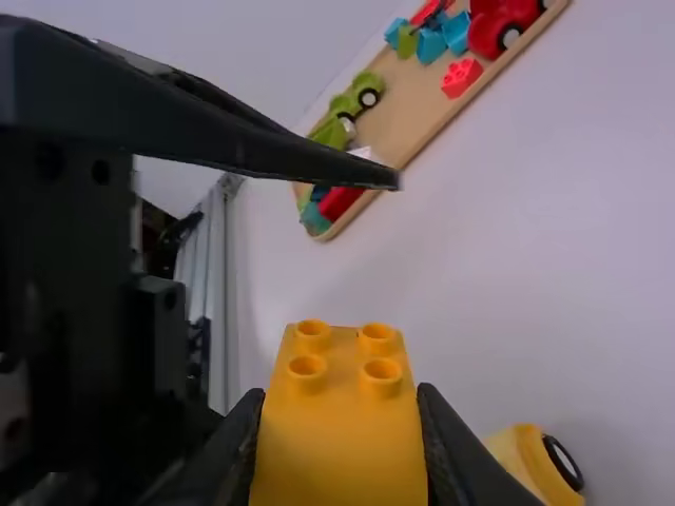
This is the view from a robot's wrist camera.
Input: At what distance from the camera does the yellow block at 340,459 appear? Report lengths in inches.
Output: 2.9 inches
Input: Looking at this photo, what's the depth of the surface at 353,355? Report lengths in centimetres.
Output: 9.6 centimetres
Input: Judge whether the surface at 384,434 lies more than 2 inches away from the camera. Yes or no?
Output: Yes
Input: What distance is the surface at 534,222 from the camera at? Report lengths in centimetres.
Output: 30.0 centimetres
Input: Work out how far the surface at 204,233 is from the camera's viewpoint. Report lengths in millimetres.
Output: 728 millimetres
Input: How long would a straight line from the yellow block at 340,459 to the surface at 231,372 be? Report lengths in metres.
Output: 0.434 metres
